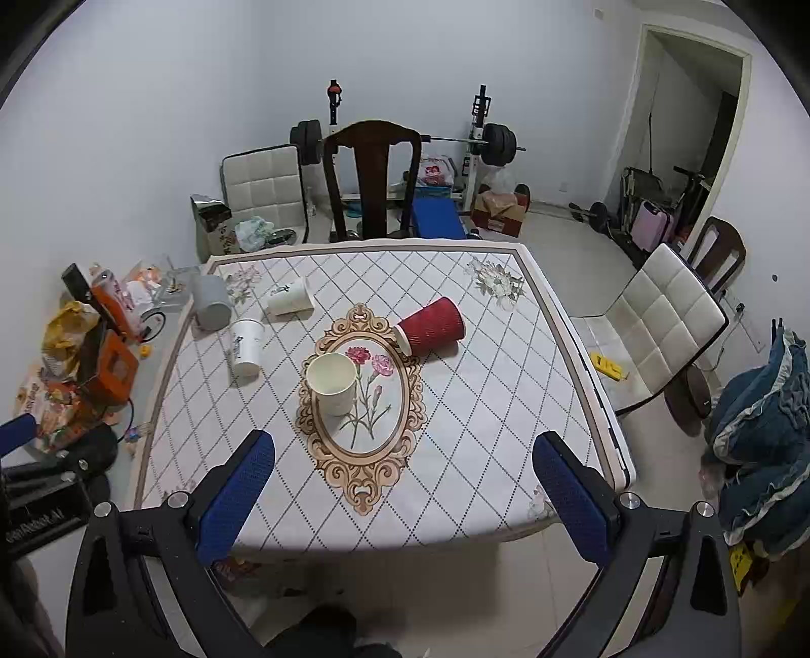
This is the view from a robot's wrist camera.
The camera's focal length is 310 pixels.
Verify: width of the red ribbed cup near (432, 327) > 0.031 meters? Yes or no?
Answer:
Yes.
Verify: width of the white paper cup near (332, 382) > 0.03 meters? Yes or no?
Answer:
Yes.
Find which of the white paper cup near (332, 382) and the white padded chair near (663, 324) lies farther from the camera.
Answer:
white padded chair
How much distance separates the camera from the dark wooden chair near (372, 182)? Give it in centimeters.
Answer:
126.4
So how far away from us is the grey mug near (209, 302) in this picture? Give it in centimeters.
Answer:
56.8
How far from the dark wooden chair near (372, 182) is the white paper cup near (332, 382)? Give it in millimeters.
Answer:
1125
